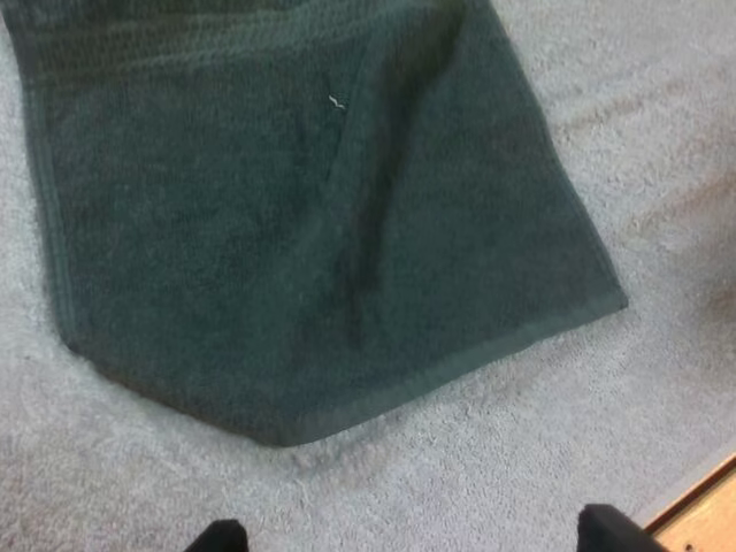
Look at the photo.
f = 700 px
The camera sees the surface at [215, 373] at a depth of 29.4 cm.
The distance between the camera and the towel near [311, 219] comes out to 32.0 cm.
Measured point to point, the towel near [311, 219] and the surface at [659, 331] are 18.5 cm apart.
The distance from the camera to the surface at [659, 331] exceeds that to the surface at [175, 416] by 6.8 cm.
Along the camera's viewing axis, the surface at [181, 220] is 30.6 cm out.
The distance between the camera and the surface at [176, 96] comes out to 31.7 cm.
